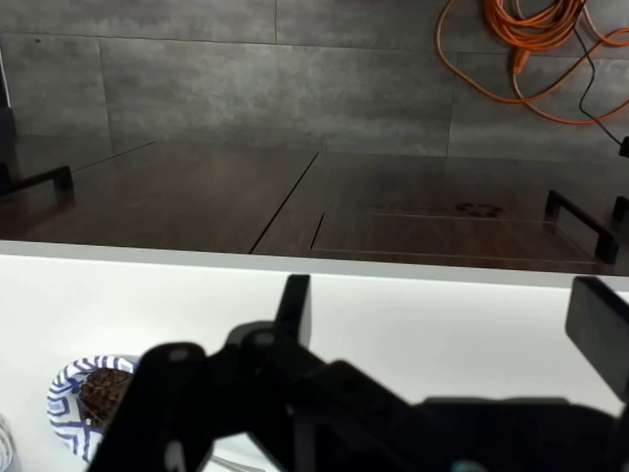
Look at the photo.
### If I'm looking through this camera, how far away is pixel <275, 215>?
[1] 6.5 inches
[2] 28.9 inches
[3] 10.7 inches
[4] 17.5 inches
2

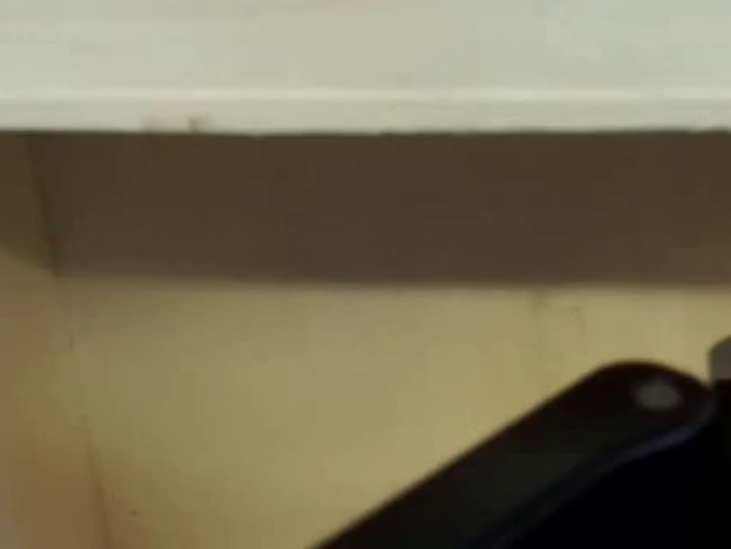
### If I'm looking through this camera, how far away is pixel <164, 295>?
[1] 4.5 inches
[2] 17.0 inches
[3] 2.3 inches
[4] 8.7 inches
4

